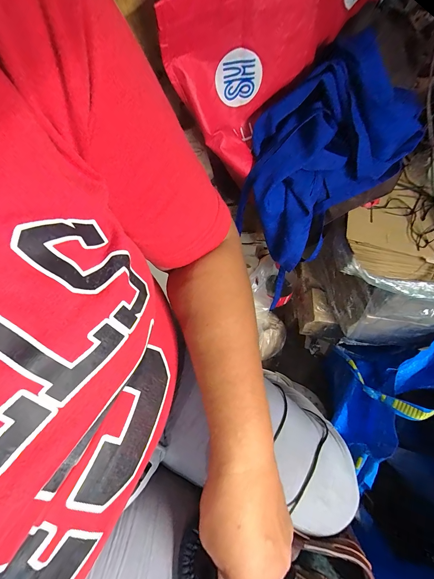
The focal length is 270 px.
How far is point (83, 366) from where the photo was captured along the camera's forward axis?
13.6 centimetres

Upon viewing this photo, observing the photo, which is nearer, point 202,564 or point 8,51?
point 8,51

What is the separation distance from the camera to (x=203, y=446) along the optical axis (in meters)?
0.292

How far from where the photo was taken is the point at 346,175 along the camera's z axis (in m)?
0.417

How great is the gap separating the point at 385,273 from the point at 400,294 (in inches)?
1.54

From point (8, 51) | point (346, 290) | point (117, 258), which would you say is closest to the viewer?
point (8, 51)

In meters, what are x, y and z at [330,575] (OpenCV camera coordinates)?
(0.123, 0.310, 0.288)

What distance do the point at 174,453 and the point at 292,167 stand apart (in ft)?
1.326

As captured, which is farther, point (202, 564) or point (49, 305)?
point (202, 564)

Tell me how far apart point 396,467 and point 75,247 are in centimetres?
62.3

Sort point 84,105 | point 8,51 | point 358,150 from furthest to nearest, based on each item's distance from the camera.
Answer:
point 358,150
point 84,105
point 8,51

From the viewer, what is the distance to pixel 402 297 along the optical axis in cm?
43.8

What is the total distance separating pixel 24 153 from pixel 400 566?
77.9 centimetres

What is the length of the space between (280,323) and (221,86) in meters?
0.556

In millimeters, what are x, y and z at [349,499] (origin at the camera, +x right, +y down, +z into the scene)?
(135, 214, 272)

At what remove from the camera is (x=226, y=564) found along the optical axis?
0.190 meters

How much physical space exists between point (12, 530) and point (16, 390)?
2.58 inches

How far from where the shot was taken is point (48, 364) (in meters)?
0.125

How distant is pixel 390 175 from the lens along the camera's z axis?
409 mm

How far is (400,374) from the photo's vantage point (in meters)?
0.511

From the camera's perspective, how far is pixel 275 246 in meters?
0.475

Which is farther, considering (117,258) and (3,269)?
(117,258)

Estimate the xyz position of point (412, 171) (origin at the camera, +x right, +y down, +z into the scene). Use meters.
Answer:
(0.346, -0.209, 0.468)
